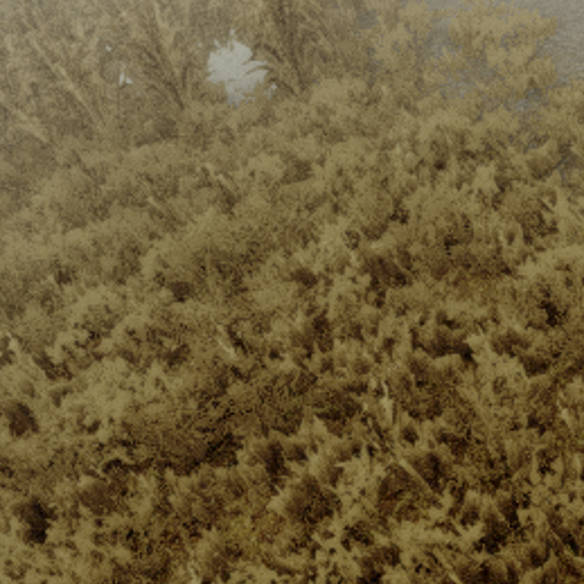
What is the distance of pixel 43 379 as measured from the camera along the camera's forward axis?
6.21 m

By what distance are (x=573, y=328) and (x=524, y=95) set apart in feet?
11.4

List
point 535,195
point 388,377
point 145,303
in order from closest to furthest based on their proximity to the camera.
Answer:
point 388,377
point 535,195
point 145,303

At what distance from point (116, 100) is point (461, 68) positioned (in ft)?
15.9

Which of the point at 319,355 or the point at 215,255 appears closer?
the point at 319,355

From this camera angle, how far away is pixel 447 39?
880 cm

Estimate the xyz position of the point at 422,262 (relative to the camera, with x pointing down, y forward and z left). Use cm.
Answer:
(-24, 564, -104)

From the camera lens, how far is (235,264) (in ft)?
21.3

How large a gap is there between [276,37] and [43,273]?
3.59 metres

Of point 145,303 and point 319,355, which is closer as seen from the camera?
point 319,355

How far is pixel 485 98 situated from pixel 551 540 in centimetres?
497

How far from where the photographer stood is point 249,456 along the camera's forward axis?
5074 millimetres

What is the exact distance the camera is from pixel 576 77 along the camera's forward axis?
698cm

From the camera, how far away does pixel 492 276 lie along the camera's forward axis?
5609 millimetres

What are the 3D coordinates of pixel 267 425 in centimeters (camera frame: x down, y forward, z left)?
(85, 524, 11)

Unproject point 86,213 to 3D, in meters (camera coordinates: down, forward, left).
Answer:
(-0.92, 8.36, 2.13)

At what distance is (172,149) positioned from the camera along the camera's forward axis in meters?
8.21

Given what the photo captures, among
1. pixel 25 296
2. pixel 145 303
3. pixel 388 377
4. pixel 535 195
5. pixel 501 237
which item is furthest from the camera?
pixel 25 296

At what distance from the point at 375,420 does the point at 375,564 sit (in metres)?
0.93

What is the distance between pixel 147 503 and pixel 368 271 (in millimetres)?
2430

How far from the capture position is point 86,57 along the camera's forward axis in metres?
9.82

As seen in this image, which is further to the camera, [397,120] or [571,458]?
[397,120]

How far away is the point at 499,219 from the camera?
5.68m
